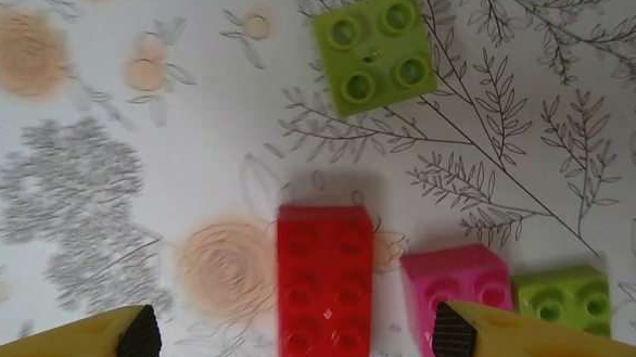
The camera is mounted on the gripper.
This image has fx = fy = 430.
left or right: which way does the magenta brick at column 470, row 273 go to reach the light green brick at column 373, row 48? left
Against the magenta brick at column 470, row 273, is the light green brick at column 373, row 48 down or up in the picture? up
